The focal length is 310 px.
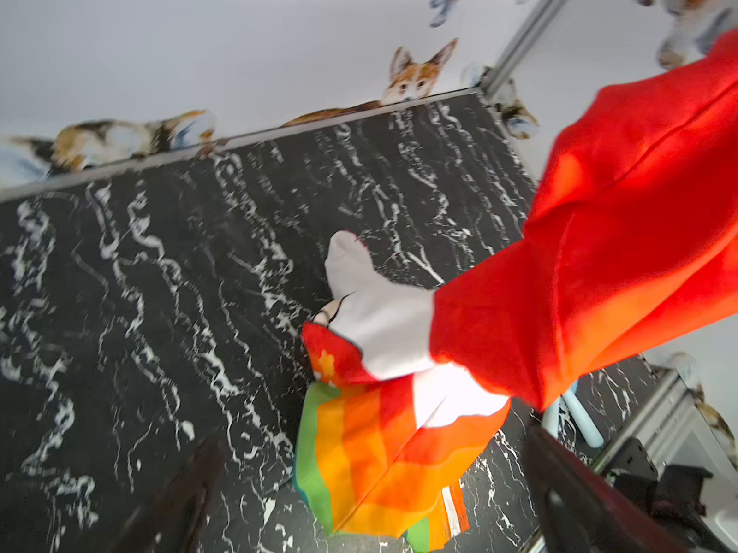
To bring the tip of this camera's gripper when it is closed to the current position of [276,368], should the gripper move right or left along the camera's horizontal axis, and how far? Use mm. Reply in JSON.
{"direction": "left", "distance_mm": 125}

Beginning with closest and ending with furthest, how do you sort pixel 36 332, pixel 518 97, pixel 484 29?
1. pixel 36 332
2. pixel 484 29
3. pixel 518 97

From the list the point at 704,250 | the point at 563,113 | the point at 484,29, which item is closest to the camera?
the point at 704,250

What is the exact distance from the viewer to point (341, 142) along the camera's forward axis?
0.557 metres

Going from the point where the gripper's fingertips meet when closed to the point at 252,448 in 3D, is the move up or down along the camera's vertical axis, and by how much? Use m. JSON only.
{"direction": "down", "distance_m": 0.149}

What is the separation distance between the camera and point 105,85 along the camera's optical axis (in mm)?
368

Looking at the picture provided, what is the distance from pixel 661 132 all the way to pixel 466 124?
2.015ft

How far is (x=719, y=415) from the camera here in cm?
60.6

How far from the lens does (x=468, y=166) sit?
63.4 centimetres

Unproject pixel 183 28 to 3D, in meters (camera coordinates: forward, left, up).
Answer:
(0.352, 0.211, 0.265)

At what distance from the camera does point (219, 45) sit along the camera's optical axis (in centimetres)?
38.8

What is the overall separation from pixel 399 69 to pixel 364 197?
0.805 feet

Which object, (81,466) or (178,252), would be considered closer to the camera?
(81,466)

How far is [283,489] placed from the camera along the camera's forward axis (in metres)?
0.384

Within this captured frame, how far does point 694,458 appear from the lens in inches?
22.86

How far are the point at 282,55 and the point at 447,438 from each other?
0.496m

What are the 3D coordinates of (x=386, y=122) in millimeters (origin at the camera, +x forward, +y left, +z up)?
(602, -35, 284)

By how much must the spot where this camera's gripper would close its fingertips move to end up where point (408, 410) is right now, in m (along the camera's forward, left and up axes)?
(0.155, -0.030, -0.053)

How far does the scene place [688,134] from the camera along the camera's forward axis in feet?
0.388

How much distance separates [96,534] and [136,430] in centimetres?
9.3

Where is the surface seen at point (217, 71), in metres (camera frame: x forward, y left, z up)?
(0.416, 0.202, 0.259)

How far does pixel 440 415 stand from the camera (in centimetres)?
24.9

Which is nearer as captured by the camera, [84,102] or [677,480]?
[84,102]

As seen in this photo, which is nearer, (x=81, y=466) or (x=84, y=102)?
(x=81, y=466)

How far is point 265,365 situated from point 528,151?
0.728 meters

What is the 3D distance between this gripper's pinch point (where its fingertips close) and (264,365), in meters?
0.356

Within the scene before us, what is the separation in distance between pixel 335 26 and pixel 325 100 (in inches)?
4.83
